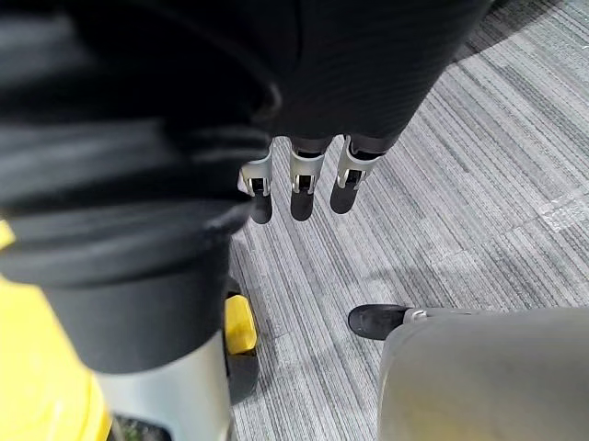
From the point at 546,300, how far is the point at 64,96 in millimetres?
634

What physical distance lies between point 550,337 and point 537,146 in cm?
60.3

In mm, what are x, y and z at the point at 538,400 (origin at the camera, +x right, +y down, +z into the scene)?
(84, 56, 90)

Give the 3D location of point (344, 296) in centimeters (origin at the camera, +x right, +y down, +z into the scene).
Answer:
(11.7, 13.2, 56.3)

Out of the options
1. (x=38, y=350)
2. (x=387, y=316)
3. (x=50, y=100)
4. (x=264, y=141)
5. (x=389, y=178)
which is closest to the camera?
(x=50, y=100)

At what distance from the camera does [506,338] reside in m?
0.114

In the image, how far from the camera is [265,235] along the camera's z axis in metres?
0.672

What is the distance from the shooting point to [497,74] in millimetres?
592

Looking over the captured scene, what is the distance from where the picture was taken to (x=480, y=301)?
485 mm

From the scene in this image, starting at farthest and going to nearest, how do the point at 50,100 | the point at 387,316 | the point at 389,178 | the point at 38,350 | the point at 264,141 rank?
the point at 389,178, the point at 387,316, the point at 38,350, the point at 264,141, the point at 50,100

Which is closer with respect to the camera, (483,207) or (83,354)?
(83,354)

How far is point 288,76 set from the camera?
0.055 metres

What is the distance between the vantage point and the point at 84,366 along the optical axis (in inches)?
2.08

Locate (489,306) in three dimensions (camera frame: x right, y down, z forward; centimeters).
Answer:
(34.9, 13.0, 47.9)

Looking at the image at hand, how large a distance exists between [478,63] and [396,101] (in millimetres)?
758

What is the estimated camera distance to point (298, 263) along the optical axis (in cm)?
62.0

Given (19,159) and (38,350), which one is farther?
(38,350)

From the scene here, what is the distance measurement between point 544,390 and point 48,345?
0.340 meters

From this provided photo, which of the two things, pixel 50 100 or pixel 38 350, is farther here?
pixel 38 350

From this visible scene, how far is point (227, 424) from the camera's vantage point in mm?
68

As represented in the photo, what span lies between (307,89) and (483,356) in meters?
0.127

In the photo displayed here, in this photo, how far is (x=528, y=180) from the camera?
514mm

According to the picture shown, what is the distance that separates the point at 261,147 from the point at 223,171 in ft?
0.039
